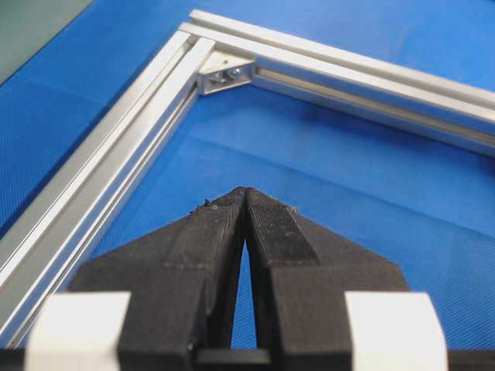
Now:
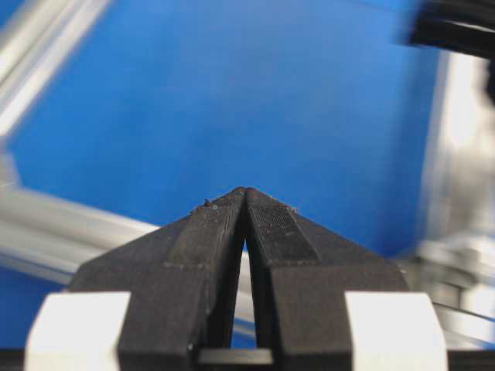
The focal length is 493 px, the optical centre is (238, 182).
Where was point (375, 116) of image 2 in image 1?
out of view
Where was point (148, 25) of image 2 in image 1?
hidden
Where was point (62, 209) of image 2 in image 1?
out of view
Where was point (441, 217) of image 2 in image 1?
out of view
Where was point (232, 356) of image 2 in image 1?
on the gripper
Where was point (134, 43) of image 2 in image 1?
hidden
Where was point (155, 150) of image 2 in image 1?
out of view
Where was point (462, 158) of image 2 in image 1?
out of view
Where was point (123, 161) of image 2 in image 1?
out of view
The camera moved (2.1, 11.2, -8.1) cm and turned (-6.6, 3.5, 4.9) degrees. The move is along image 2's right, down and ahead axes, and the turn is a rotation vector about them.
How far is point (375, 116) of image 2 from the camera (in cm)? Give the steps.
Match in image 1: out of view, so can't triangulate
Estimated depth ≈ 30.5 cm
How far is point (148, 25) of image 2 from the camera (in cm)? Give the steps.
Match in image 1: hidden, so can't triangulate
Estimated depth ≈ 34.2 cm
